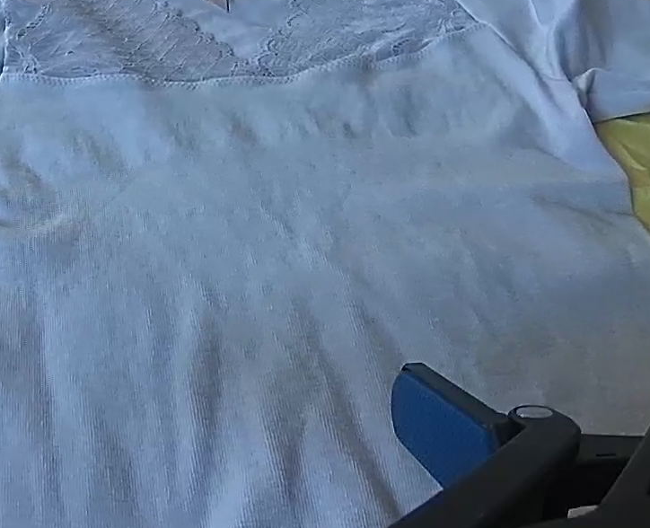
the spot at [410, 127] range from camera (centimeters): 28.1
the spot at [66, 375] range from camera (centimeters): 19.9
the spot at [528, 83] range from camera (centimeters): 29.5
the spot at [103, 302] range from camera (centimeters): 21.6
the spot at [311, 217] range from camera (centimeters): 24.3
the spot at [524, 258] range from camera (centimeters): 23.5
